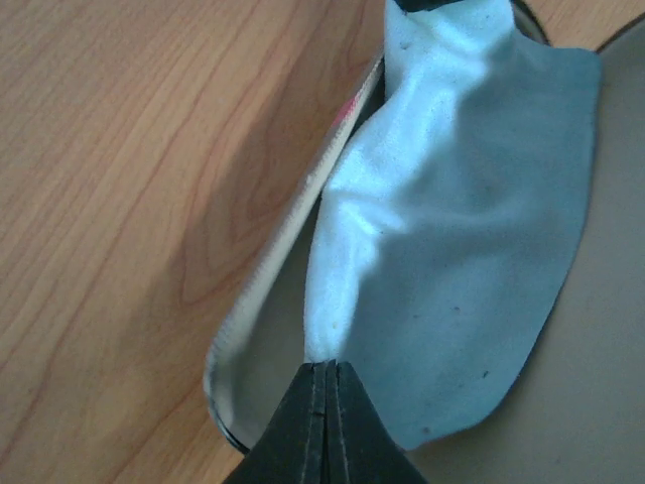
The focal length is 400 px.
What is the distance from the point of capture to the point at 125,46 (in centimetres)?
13.4

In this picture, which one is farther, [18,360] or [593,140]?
[593,140]

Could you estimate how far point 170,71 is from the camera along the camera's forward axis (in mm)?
134

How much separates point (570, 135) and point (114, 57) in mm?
159

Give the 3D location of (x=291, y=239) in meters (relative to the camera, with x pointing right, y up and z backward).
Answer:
(-0.009, 0.001, -0.124)

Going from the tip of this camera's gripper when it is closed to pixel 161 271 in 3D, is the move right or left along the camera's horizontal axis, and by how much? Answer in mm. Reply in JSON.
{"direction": "left", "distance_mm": 50}

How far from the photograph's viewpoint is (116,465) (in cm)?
11.1

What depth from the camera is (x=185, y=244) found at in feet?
0.408

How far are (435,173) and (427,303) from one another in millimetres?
41

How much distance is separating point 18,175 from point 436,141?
13.3 cm

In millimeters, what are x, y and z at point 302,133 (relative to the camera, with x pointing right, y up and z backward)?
(-6, 38, -136)

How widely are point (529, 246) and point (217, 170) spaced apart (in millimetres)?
106

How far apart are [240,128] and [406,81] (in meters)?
0.056

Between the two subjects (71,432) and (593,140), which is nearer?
(71,432)

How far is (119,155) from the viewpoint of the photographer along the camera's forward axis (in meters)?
0.127

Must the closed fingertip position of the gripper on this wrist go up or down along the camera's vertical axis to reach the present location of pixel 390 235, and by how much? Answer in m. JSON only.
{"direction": "up", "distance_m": 0.037}

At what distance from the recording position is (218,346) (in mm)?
113

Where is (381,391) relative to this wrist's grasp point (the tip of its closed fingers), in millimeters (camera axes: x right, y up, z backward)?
(17, -8, -20)

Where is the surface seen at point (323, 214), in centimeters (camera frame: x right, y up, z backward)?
(0.1, 0.9, -11.6)

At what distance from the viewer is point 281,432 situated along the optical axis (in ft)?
0.204

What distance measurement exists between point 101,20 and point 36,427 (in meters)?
0.131

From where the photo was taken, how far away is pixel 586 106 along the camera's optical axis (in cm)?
13.7

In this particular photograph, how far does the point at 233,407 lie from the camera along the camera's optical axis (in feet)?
0.373

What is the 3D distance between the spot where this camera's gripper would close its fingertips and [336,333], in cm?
1.4
